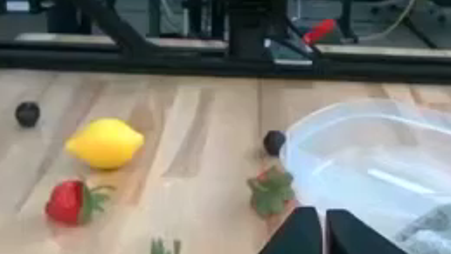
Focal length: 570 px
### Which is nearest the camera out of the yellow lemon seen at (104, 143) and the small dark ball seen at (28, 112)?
The yellow lemon sits closer.

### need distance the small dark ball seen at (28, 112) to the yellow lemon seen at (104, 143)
Just about 5.3 in.

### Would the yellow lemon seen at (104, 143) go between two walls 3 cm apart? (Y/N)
N

